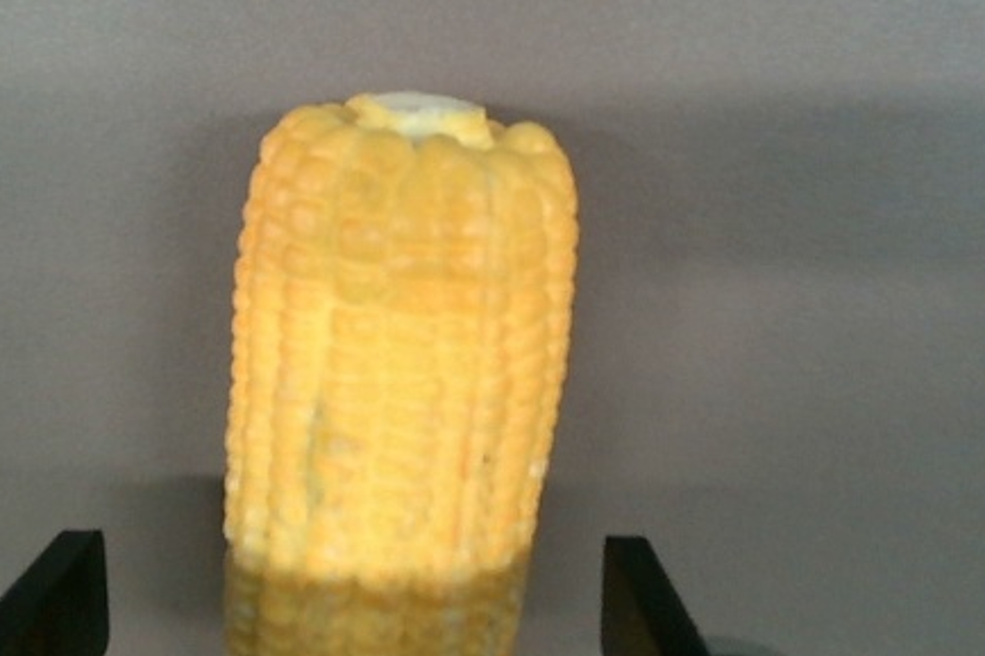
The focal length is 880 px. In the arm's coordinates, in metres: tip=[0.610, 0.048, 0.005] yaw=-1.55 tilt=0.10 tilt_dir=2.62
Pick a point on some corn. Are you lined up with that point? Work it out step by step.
Corn: at (407, 246)
Spot straight below the gripper: (363, 559)
Error right in the image ~ 0.011 m
Error up in the image ~ 0.067 m
Image right, in the arm's axes = (cos(yaw), sin(yaw)) = (cos(-1.55), sin(-1.55)) = (0.021, -1.000)
Image up, in the arm's axes = (-sin(yaw), cos(yaw)) = (1.000, 0.021)
Move = error right * image right + error up * image up = 0.011 * (0.021, -1.000) + 0.067 * (1.000, 0.021) = (0.067, -0.010) m
Target = tip + move = (0.610, 0.048) + (0.067, -0.010) = (0.677, 0.038) m
Length of the move = sqrt(0.067**2 + (-0.010)**2) = 0.068 m
Lined up (within 0.02 m)? 0.068 >= 0.02, so no
